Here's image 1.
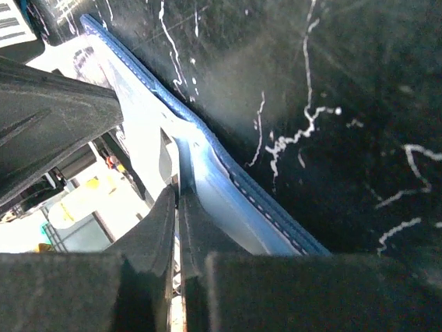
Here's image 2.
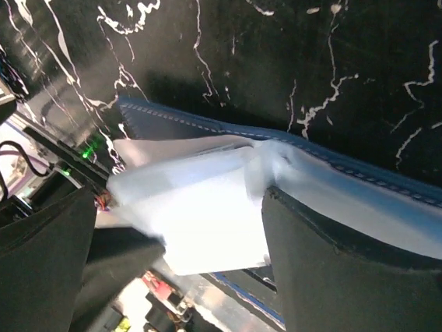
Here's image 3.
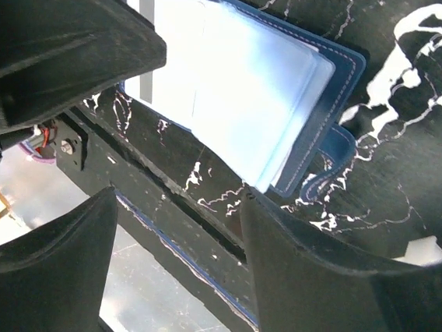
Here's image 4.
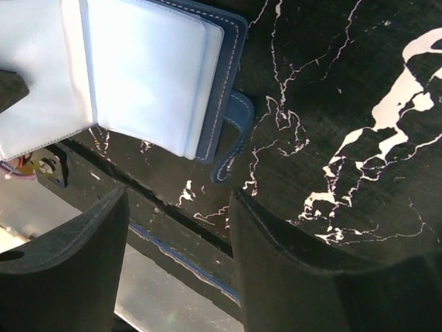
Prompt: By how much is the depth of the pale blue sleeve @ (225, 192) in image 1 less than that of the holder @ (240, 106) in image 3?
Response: 10.0 cm

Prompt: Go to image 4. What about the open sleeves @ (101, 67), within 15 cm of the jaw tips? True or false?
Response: true

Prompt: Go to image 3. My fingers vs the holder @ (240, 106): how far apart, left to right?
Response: right 3.8 cm

